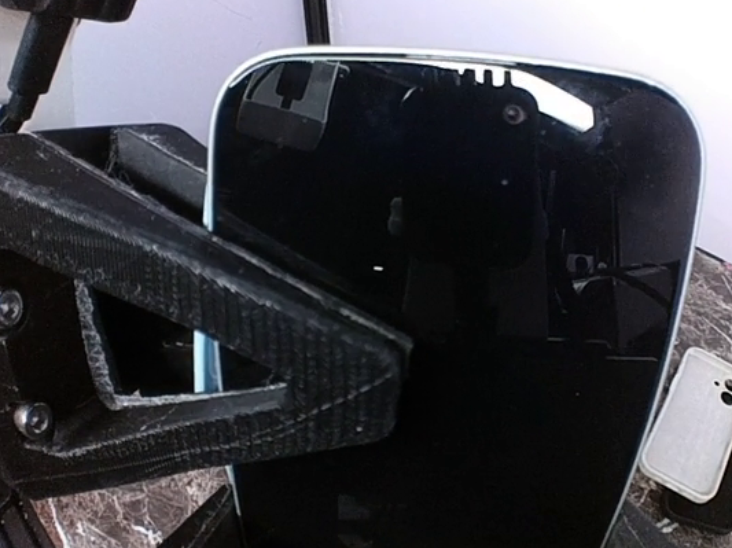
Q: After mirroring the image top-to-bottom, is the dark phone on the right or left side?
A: right
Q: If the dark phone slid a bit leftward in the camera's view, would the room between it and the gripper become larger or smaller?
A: smaller
